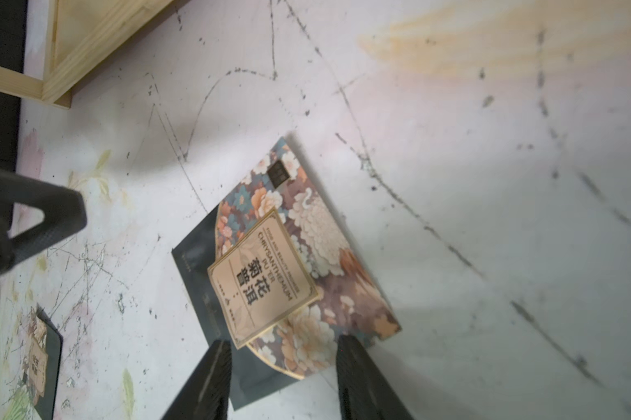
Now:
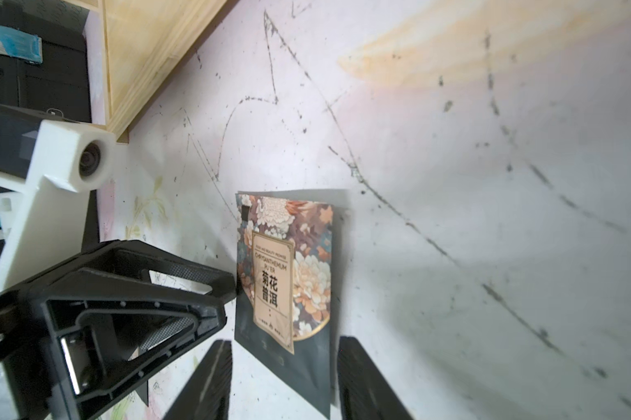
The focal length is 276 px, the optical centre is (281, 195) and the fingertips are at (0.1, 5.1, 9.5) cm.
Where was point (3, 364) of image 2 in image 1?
out of view
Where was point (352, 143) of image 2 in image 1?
[365, 132]
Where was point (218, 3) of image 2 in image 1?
out of view
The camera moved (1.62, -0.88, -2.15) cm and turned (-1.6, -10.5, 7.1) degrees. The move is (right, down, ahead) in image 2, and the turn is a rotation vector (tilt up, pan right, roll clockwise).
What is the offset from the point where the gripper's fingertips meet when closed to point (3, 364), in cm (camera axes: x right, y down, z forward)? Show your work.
Same point in image 1: out of view, so can't triangulate
Depth ≈ 11.7 cm
Right of the camera ≈ -11.8 cm
Down from the camera ≈ 6.7 cm
Offset = (right, down, depth) − fingertips = (-11.8, 6.7, 11.7) − (0.1, 5.1, 9.5) = (-11.9, 1.6, 2.2) cm
Would the fingertips close on that exact spot? no
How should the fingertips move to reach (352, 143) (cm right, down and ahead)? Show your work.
Same point in image 1: (365, 132)
Lens distortion: small
With the camera's turn undone = (365, 132) rotated by (1.6, 10.5, -7.1) degrees = (415, 105)
Parallax in x = 415 − 352 = 63 px
Pixels from centre = 415 − 281 = 134 px
Depth = (focal length × move right − pixels from centre × move ahead) / parallax = (276 × 1.62 − 134 × (-2.15)) / 63 = (447.12 − (-288.1)) / 63 = 735.22 / 63 = 11.7 cm
Right of the camera = (x − centre x) × depth / focal length = (352 − 281) × 11.7 / 276 = 3.0 cm
Down from the camera = (y − centre y) × depth / focal length = (143 − 195) × 11.7 / 276 = -2.2 cm
Offset = (right, down, depth) − fingertips = (3.0, -2.2, 11.7) − (0.1, 5.1, 9.5) = (2.9, -7.3, 2.2) cm
Would the fingertips close on that exact spot? no
